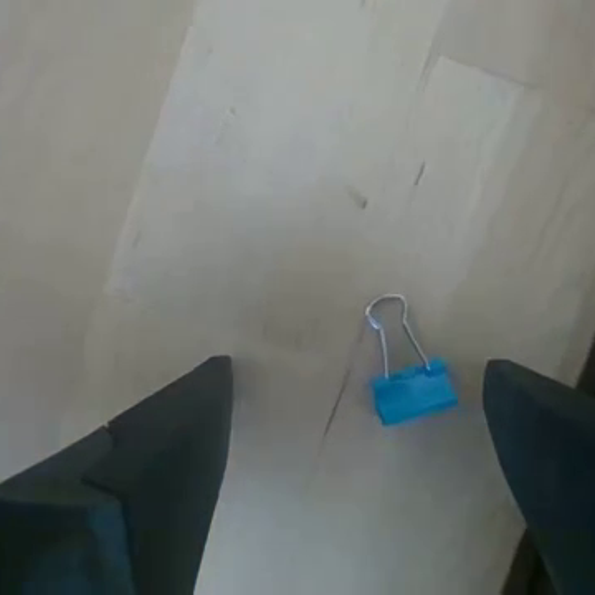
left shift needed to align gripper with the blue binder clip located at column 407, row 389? no
